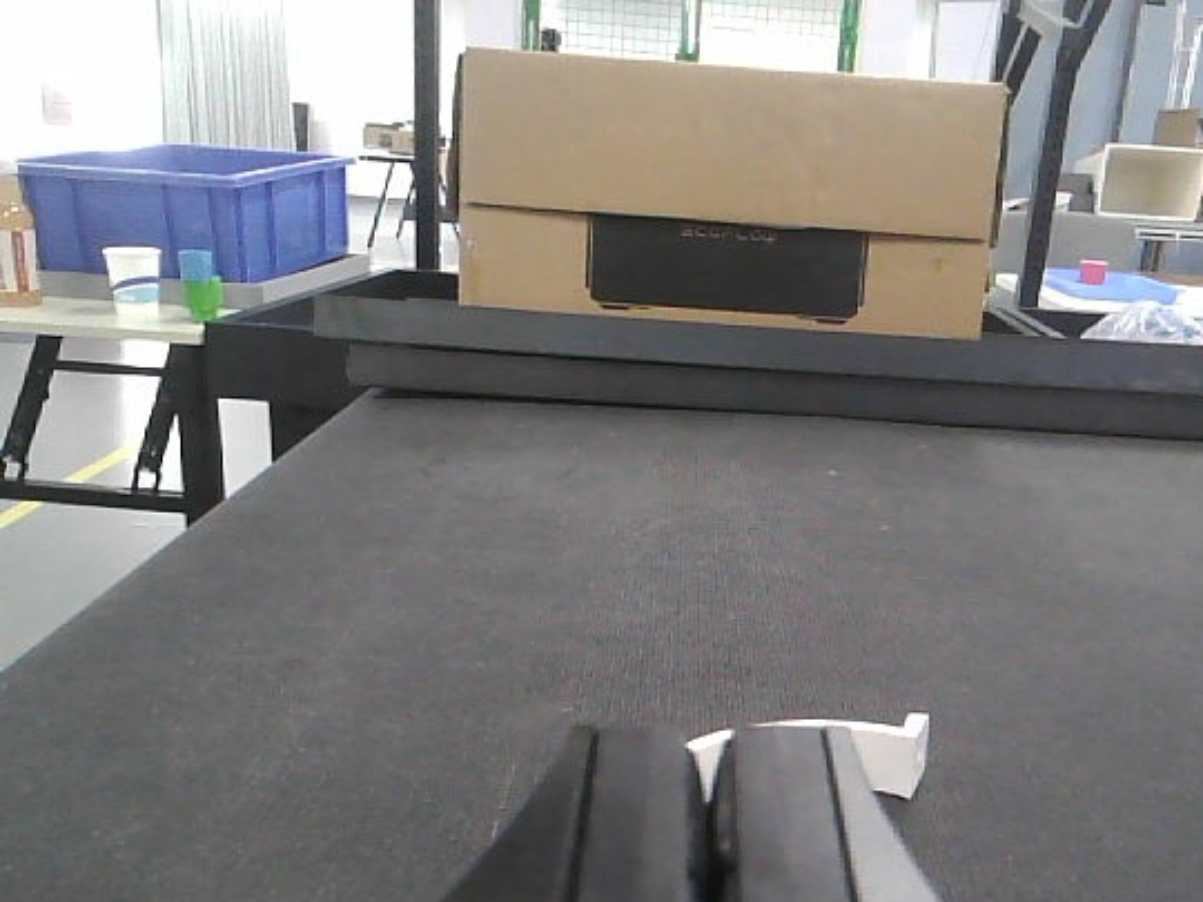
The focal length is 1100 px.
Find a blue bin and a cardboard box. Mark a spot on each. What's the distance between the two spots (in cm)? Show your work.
Blue bin: at (259, 206), depth ~ 157.1 cm
Cardboard box: at (664, 190), depth ~ 94.4 cm
Gap in the image plane ~ 60.6 cm
Depth gap = 157.1 - 94.4 = 62.7 cm
Total distance = sqrt(gap in the image plane**2 + depth gap**2) = sqrt(60.6**2 + 62.7**2) = 87.2 cm
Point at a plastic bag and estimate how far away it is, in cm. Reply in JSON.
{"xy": [1146, 321], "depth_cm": 175.7}
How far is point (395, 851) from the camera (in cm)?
37.1
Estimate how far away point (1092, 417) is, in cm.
97.7
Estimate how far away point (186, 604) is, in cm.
55.0
